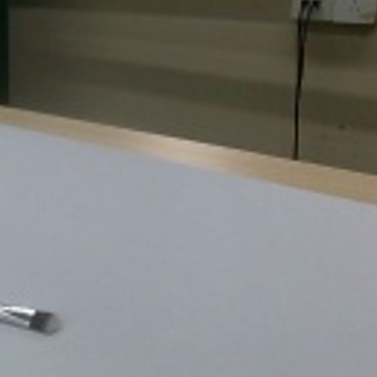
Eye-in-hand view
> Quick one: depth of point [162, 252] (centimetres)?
I'd estimate 37.9 centimetres.
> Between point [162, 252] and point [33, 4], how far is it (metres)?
About 1.568 metres.
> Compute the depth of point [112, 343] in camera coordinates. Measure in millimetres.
About 297 millimetres.
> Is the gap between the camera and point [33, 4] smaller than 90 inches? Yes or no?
yes
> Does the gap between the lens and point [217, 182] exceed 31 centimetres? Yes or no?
yes
